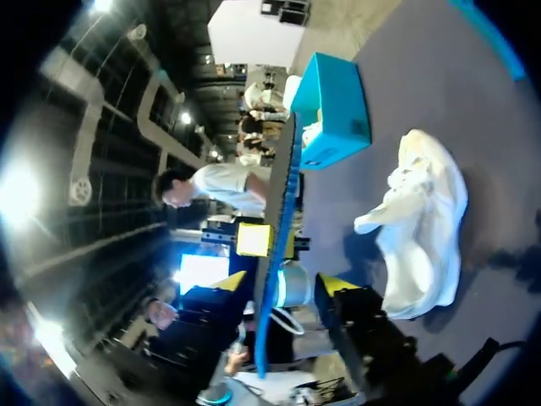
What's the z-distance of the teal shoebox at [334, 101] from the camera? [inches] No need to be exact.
Around 15 in.
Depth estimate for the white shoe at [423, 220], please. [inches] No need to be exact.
It's 6 in away.
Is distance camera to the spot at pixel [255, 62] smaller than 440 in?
yes
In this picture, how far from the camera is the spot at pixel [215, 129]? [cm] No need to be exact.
Roughly 753 cm from the viewpoint.
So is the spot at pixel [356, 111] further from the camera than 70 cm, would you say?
no
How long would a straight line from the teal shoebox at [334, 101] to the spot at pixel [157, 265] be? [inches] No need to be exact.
Roughly 292 in in a straight line.
